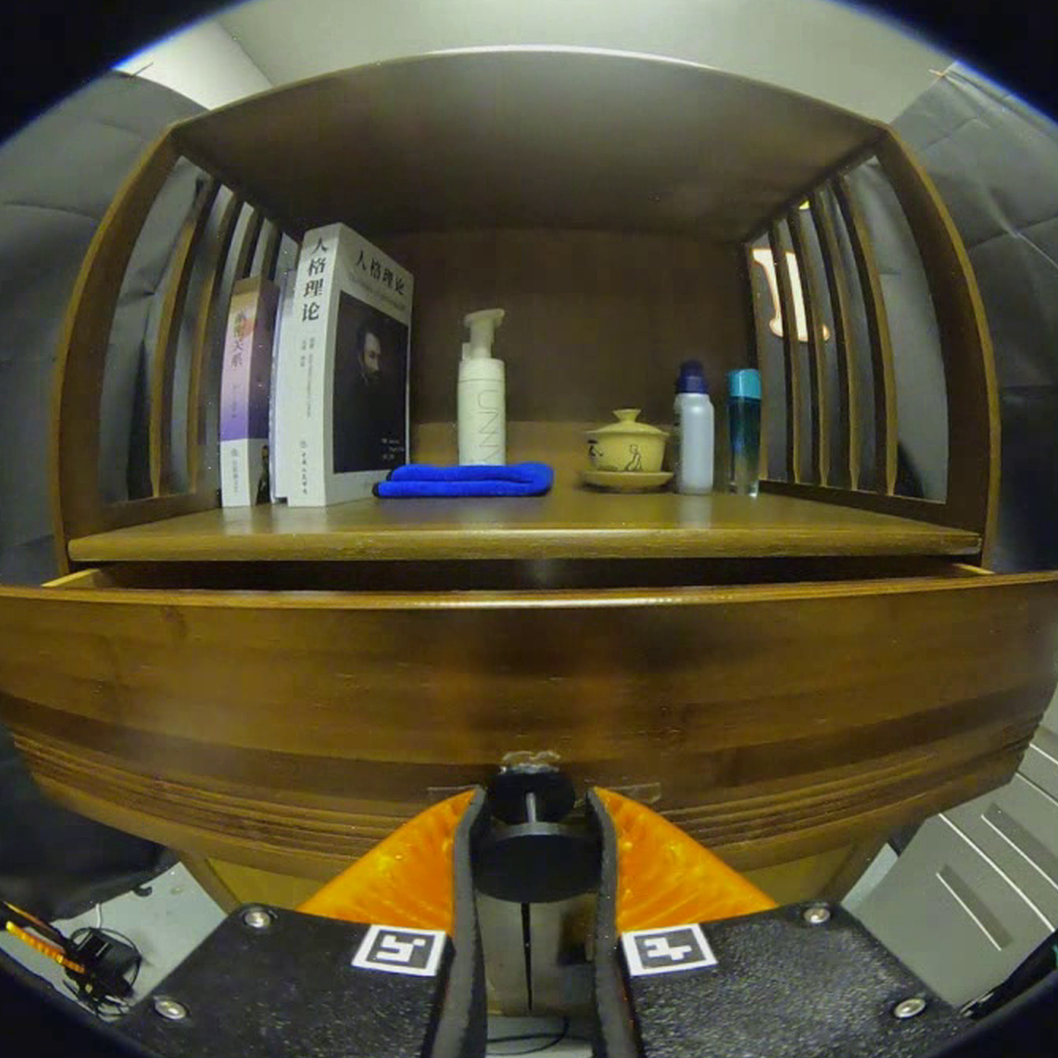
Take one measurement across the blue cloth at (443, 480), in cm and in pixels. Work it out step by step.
Physical size: about 14.2 cm
Edges: (380, 481), (551, 479)
Size in pixels = sqrt((551 - 380)^2 + (481 - 479)^2) = 171 px
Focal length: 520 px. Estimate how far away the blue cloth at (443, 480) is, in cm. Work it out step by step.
Depth = focal length * physical size / size in pixels = 520 * 14.2 / 171 = 43.2 cm
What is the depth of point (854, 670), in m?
0.149
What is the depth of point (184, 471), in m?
0.334
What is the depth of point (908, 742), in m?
0.159
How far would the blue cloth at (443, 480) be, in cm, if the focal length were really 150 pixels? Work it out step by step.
Depth = focal length * physical size / size in pixels = 150 * 14.2 / 171 = 12.5 cm
